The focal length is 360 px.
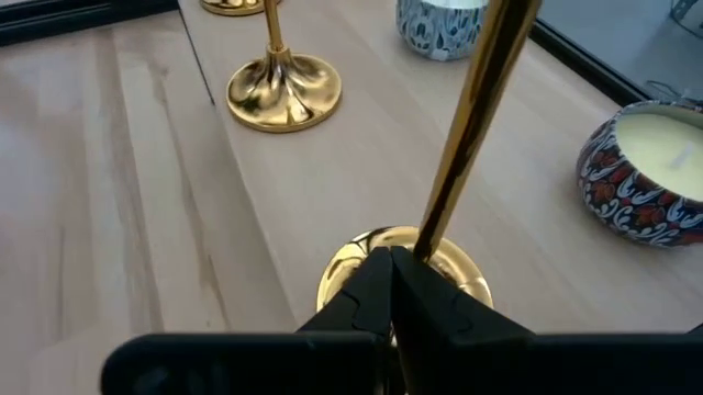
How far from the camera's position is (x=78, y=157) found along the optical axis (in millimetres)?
378

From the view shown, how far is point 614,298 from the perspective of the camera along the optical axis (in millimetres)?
145

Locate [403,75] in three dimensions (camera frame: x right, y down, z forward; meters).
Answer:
(0.032, -0.079, 0.225)

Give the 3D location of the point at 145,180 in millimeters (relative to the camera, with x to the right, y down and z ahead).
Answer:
(-212, -20, 362)

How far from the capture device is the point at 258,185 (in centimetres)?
17.4

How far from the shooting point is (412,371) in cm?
7.9

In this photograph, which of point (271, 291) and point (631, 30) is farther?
point (631, 30)

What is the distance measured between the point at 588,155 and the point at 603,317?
6.8 cm

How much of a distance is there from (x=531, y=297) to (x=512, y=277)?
1.1 cm

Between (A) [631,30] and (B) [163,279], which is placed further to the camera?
(A) [631,30]

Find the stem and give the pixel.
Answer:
[472,122]

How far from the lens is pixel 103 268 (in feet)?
1.00

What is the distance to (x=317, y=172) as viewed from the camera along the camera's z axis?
17.9cm

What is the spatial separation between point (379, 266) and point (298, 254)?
0.07m

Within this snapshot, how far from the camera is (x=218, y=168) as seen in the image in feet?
1.22

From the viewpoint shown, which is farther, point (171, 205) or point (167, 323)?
point (171, 205)

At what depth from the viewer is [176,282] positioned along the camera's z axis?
0.984 ft

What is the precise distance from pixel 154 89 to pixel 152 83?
1.3 cm
